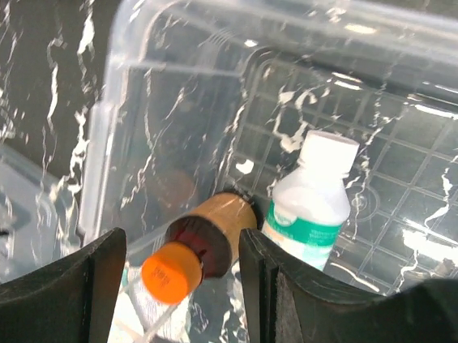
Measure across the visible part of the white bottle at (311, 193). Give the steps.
Actual size ≈ 4.2 cm
Edges: (282, 179), (350, 212)
Size in the image = √((350 − 282)² + (212 − 179)²) = 76 px
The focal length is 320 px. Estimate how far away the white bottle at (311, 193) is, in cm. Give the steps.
Distance = focal length × actual size / size in the image = 320 × 4.2 / 76 = 17.7 cm
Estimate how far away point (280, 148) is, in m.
0.216
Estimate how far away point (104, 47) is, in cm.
25.8
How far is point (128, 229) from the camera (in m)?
0.168
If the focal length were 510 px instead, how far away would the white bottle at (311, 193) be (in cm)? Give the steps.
Distance = focal length × actual size / size in the image = 510 × 4.2 / 76 = 28.2 cm
